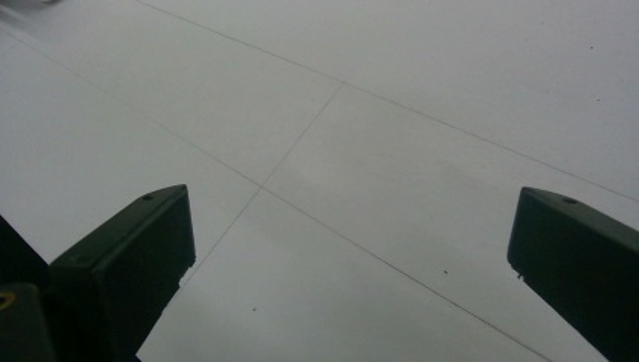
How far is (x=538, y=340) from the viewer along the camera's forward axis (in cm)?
14.6

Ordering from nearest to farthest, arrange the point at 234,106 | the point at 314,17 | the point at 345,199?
the point at 345,199 → the point at 234,106 → the point at 314,17

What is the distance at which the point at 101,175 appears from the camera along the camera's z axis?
225 millimetres

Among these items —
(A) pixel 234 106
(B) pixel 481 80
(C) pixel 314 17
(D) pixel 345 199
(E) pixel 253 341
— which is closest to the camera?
(E) pixel 253 341

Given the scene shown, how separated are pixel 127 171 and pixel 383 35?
20.7cm

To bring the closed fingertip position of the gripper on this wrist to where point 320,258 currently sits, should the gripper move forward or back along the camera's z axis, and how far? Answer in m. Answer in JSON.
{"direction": "forward", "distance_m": 0.065}

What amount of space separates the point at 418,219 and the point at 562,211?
4.15 inches

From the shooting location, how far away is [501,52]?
0.221m

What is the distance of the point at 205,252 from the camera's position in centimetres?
18.9

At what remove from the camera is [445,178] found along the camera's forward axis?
0.187 meters

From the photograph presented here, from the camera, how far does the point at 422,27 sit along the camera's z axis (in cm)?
24.2

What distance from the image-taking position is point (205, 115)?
235 mm

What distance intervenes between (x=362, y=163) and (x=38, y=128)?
0.253m

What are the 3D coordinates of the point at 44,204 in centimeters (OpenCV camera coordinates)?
(-18.7, 1.6, 22.1)

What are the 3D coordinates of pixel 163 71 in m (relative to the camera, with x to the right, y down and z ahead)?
(-0.125, -0.088, 0.262)

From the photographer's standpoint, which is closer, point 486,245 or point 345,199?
point 486,245

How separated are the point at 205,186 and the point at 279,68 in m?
0.103

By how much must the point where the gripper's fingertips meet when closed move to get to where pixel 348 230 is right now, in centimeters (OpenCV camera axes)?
(0.8, 2.1, 7.0)

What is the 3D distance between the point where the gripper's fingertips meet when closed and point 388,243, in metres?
0.075

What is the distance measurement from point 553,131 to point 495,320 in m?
0.114

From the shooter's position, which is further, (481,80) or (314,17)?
(314,17)

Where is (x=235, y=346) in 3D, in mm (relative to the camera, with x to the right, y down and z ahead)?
(-42, 83, 164)

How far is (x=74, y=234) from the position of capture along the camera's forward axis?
0.206 m

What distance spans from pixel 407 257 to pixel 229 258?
9.8 cm

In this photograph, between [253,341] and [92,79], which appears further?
[92,79]

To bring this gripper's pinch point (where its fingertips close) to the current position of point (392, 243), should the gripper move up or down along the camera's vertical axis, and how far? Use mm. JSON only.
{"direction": "down", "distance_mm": 27}

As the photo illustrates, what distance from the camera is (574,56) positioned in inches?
8.28
